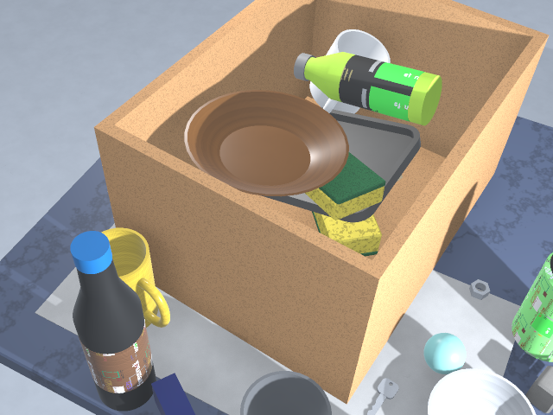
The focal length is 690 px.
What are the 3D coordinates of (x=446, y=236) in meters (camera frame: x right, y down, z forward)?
(0.193, 0.033, 0.786)

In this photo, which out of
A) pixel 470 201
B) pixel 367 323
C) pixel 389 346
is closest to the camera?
pixel 367 323

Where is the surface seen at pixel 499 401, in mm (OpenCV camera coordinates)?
(226, 197, 702)

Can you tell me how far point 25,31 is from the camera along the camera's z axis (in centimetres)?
235.2

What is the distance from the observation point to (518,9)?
2.551 meters

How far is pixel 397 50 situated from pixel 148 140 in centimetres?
35.7

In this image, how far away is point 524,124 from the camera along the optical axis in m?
0.998

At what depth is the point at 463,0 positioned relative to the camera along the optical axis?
2.577m

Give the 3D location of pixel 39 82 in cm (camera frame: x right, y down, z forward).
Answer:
(-75.4, -39.7, 217.6)

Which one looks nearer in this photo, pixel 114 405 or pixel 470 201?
pixel 114 405

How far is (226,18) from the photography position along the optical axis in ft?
8.023

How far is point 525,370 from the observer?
73.8cm

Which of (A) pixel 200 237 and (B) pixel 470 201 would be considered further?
(B) pixel 470 201

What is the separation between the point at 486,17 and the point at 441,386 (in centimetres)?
41.0

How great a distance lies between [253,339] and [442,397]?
202 mm

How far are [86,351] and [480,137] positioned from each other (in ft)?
1.374

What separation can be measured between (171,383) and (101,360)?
8.6 cm

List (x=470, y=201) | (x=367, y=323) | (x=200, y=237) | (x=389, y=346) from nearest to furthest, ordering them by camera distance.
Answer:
(x=367, y=323)
(x=200, y=237)
(x=389, y=346)
(x=470, y=201)

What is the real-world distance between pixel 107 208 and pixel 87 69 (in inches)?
58.70

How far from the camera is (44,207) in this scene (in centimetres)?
183.7

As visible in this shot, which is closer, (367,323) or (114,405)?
(367,323)

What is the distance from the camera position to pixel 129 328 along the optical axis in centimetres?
59.1

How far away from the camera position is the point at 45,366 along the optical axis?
0.719m
